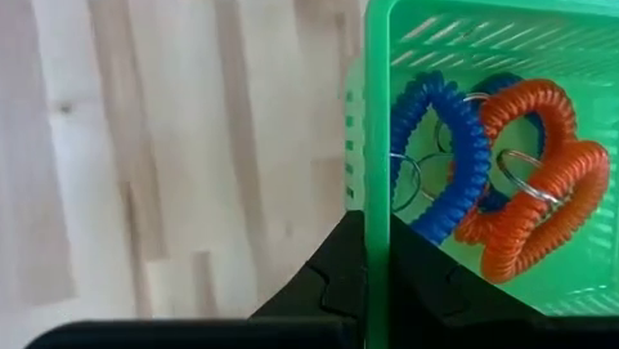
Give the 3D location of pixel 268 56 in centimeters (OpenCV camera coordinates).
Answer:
(-3.1, -9.2, 32.5)

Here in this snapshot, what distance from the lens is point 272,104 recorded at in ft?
1.08

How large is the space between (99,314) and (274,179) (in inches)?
5.91

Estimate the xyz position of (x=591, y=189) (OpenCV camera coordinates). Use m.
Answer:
(0.111, 0.006, 0.158)

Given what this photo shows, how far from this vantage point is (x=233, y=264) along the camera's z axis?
0.32 m

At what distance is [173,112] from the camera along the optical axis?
0.30 m

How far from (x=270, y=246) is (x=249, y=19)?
0.572 ft

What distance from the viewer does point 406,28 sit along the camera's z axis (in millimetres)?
108

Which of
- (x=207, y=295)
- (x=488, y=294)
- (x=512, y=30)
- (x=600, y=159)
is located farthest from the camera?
(x=207, y=295)

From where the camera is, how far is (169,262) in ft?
1.00

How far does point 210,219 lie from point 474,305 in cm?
27.4

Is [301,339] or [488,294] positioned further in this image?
[488,294]

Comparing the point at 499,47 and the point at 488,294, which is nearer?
the point at 488,294

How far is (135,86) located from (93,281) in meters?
0.13

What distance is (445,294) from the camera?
2.49 inches

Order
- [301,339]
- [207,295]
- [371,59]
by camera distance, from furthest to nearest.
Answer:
[207,295] > [371,59] > [301,339]

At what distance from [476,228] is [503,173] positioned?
0.03 m

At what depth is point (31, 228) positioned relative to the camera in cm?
27.7

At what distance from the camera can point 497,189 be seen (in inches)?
6.44

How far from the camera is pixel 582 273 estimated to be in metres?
0.20

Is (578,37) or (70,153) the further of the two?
(70,153)

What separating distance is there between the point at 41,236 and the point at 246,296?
14.2cm

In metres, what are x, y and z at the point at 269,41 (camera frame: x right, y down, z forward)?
(-0.031, -0.103, 0.325)
